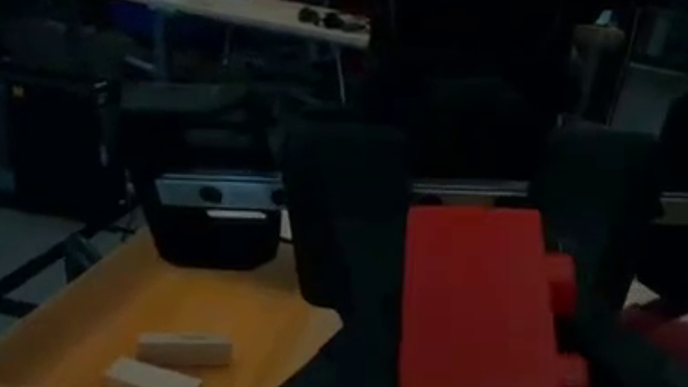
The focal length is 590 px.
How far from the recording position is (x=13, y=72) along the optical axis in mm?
2315

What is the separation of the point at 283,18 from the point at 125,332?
2.541 m

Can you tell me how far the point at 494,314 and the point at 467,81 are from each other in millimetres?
85

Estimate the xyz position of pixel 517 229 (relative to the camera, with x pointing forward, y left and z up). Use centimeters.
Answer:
(8.7, -2.7, -0.6)

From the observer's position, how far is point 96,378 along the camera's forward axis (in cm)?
51.1

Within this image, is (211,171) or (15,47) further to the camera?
(15,47)

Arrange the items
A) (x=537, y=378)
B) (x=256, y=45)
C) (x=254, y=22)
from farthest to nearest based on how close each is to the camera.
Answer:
(x=256, y=45) > (x=254, y=22) > (x=537, y=378)

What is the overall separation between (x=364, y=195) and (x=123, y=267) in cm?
48.7

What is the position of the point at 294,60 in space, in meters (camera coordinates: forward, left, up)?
(3.674, 0.290, 0.813)

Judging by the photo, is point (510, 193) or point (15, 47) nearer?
point (510, 193)

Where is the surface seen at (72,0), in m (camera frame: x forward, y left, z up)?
(3.238, 1.377, 0.989)

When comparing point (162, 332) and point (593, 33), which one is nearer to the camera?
point (593, 33)

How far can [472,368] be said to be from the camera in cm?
7.1

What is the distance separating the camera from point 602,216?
123mm

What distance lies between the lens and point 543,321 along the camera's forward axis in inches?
2.95

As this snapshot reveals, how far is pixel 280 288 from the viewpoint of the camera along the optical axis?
0.643m

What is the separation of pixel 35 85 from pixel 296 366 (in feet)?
6.865

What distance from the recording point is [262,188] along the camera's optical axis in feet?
0.530

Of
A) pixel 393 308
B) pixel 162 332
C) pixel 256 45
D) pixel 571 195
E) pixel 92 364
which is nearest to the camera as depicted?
pixel 393 308

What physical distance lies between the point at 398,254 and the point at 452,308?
0.050 meters

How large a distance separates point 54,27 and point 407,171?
11.652ft

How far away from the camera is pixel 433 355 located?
73 mm

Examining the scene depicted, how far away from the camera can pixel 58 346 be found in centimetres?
50.1
